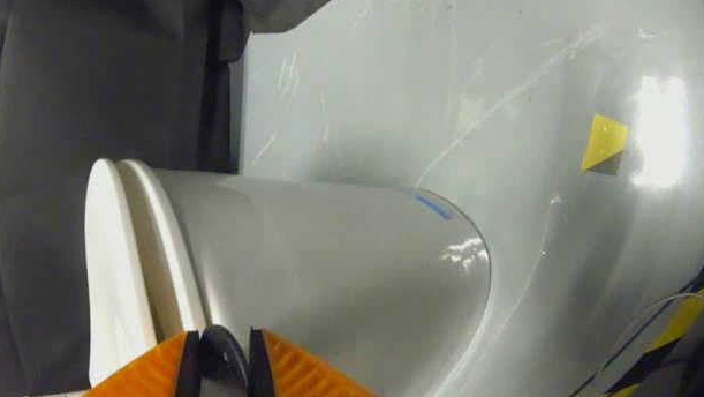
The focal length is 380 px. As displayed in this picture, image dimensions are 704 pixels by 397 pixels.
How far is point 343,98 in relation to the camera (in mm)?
465

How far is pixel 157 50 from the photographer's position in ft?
1.86

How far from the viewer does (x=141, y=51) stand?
543 millimetres

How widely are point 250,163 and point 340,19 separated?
0.36 m

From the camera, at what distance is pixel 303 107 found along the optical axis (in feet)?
1.77

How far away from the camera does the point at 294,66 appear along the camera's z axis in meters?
0.55

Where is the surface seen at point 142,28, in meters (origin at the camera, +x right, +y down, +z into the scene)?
(-0.350, -0.354, 0.531)

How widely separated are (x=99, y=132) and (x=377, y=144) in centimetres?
47.2

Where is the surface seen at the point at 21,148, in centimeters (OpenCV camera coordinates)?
(-52.2, -9.2, 43.1)

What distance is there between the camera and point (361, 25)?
42.2cm

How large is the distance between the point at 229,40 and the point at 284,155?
33.7cm

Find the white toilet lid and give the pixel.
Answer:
(108, 271)

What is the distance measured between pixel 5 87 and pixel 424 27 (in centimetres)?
61.0

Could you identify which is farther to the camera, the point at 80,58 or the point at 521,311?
the point at 80,58

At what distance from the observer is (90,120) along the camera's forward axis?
51.2cm

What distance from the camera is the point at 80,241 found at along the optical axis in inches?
22.38

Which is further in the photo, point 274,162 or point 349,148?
point 274,162

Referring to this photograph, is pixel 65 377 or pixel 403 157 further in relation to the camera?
pixel 65 377
